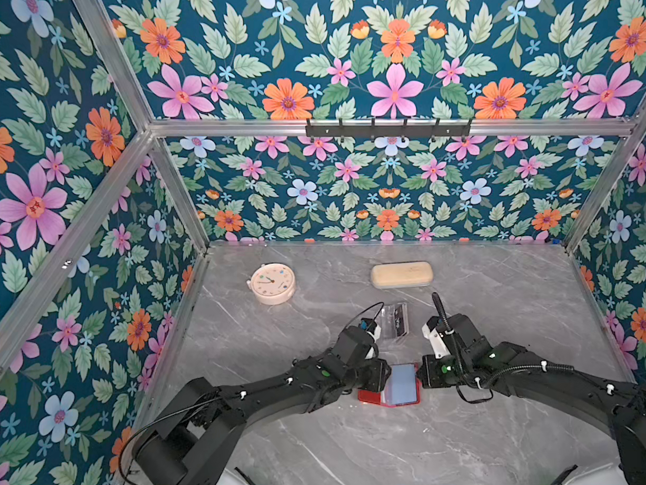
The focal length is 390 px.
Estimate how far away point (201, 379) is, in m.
0.497
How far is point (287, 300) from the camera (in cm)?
110.1
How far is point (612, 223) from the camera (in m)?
1.078
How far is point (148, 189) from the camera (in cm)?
99.8
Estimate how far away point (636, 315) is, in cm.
98.9
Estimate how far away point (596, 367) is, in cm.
97.5
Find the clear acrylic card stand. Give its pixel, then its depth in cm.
(394, 318), 99.8 cm
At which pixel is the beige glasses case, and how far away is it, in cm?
(395, 273), 110.6 cm
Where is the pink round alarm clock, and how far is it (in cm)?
(272, 283), 110.5 cm
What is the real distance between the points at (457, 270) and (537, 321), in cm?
26.4
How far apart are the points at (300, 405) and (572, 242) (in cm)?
103.7
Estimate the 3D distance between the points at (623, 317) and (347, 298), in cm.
74.9
